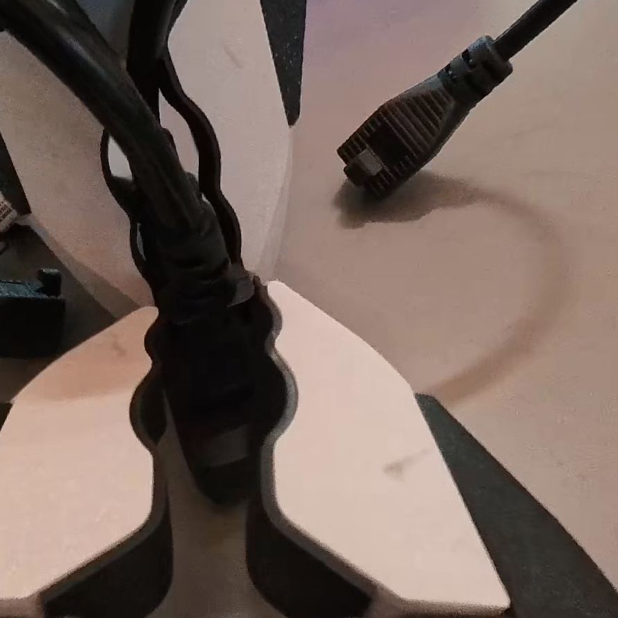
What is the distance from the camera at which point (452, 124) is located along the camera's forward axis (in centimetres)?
22.1

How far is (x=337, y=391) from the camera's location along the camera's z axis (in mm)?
97

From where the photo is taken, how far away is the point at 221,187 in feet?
0.49

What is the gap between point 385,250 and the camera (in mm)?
229

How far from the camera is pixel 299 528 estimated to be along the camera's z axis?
71mm

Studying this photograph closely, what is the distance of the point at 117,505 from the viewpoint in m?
0.07

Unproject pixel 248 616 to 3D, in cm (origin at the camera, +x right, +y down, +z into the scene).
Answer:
(-1.8, 8.6, 15.1)

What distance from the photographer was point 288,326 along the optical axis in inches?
4.42

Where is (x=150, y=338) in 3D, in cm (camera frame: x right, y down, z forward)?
(-3.2, 0.6, 10.7)

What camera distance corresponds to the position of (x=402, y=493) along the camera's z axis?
7.9cm

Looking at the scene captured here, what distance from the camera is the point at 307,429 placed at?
87mm
